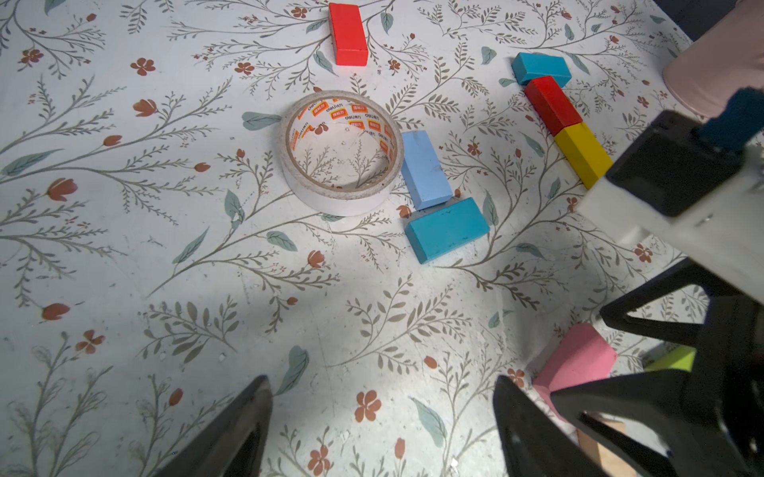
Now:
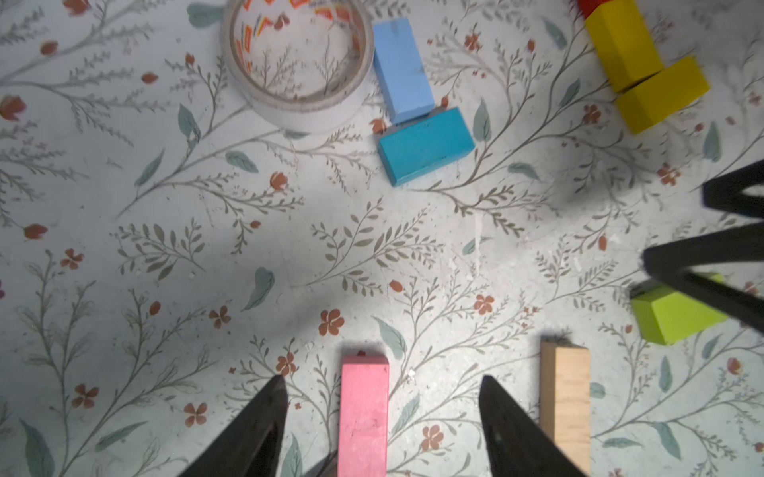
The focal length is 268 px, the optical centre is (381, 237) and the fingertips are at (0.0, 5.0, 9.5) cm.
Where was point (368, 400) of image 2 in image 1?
out of view
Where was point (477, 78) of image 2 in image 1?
[481, 176]
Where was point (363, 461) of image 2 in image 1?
out of view
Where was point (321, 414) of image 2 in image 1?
out of view
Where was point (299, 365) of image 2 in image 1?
[334, 460]
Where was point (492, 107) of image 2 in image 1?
[495, 197]
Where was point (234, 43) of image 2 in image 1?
[289, 143]
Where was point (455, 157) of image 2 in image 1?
[473, 238]
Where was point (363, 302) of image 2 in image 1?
[399, 381]
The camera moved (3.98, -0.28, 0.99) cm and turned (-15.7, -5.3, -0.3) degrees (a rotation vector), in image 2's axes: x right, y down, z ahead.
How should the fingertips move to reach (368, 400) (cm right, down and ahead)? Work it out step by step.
Same point in image 1: out of view, so can't triangulate
Depth by eye ~ 15.8 cm
Right of the camera ~ -0.8 cm
Down from the camera ~ 9.0 cm
Offset = (right, down, depth) - fingertips = (-0.8, 9.0, 15.8) - (0.0, 5.0, 9.5) = (-0.8, 4.0, 6.3) cm
Would closing now pinch that exact spot? no
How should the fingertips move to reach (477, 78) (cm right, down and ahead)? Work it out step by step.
Same point in image 1: (481, 176)
Lens distortion: small
Corrected for the turn = (481, 176) rotated by (15.7, 5.3, 0.3) degrees = (524, 87)
Parallax in x = 524 - 477 = 47 px
Pixels from centre = 524 - 381 = 143 px
Depth = (focal length * move right - pixels from centre * move ahead) / parallax = (268 * 3.98 - 143 * 0.99) / 47 = (1066.64 - 141.57) / 47 = 925.07 / 47 = 19.7 cm
Right of the camera ~ 7.1 cm
Down from the camera ~ -11.0 cm
Offset = (right, down, depth) - fingertips = (7.1, -11.0, 19.7) - (0.0, 5.0, 9.5) = (7.1, -16.0, 10.2) cm
Would closing now pinch that exact spot? no
